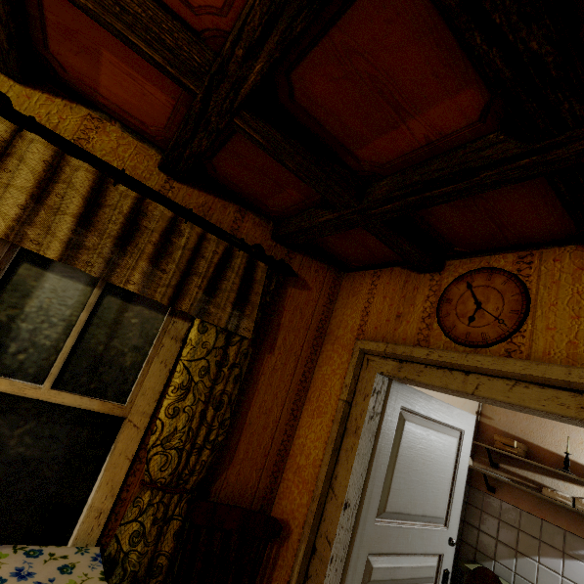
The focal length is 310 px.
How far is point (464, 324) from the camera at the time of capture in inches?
66.7

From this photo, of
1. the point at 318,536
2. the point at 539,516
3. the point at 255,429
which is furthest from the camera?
the point at 539,516

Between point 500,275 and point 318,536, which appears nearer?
point 500,275

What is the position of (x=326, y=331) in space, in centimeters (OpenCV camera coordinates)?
(28, 32, 256)

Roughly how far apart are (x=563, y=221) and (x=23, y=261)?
8.38 ft

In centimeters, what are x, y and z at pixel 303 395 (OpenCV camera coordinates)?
(9, 79, 241)

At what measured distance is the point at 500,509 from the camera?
3370 mm

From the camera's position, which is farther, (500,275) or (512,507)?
(512,507)

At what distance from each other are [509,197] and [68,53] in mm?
2062

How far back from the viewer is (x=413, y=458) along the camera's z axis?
6.96 feet

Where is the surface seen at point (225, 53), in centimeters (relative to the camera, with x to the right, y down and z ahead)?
(-22, -78, 100)

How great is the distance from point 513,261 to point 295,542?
2066 mm

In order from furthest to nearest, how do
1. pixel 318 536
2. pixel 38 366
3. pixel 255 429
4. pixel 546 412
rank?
pixel 255 429 > pixel 318 536 > pixel 38 366 > pixel 546 412

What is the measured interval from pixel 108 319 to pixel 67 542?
115 centimetres

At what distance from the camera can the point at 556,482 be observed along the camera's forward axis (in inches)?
123

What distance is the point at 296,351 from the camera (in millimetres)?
2391

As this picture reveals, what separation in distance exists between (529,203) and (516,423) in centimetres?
323

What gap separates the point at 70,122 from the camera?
1631 mm

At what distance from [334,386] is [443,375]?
2.64 ft

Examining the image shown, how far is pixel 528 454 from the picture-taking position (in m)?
3.37

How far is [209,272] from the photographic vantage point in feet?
5.88

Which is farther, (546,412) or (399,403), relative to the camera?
(399,403)

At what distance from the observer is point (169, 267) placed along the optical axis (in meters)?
1.67
